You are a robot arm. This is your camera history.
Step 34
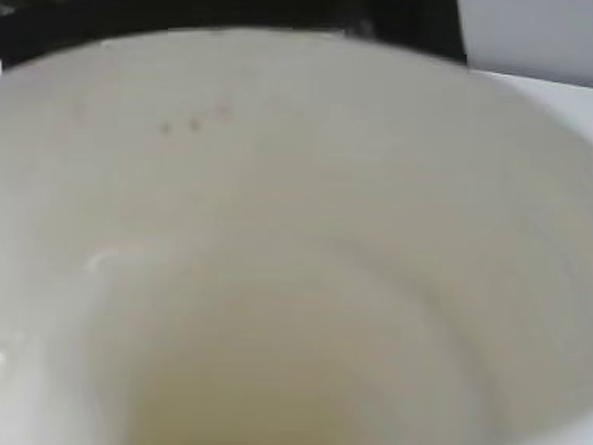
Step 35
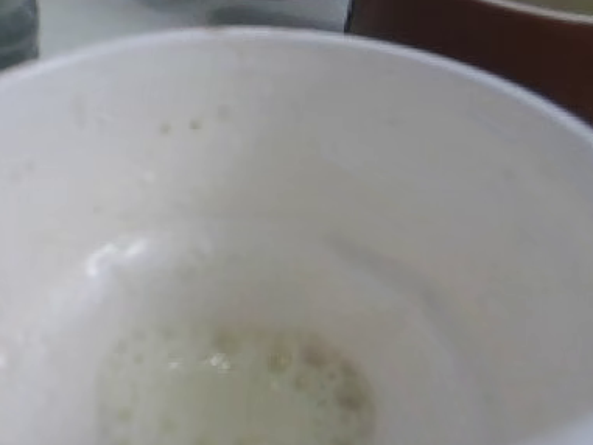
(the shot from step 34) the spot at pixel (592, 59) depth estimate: 23.3 in
